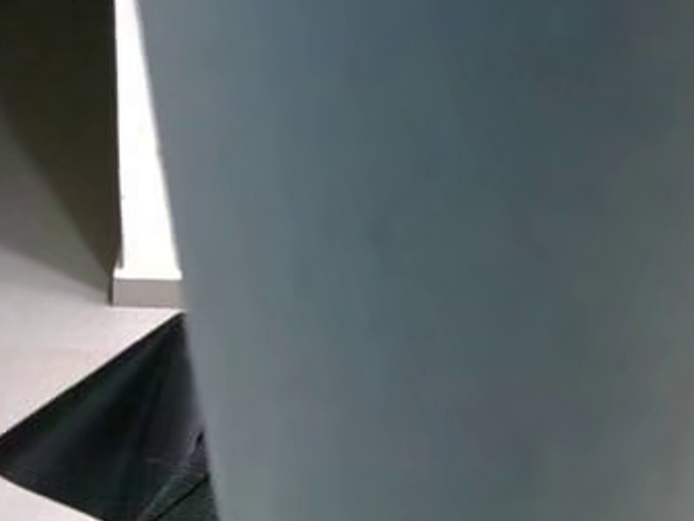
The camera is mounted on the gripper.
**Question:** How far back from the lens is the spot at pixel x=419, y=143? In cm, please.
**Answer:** About 4.5 centimetres.

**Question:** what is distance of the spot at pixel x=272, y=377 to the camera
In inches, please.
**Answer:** About 2.2 inches.

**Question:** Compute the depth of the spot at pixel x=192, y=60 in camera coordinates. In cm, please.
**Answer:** About 5.2 centimetres.

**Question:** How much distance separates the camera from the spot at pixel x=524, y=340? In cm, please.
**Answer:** About 4.7 centimetres.

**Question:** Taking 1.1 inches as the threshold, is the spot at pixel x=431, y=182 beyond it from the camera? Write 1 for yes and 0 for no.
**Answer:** 1

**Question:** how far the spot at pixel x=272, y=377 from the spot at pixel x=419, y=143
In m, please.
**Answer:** About 0.020 metres.

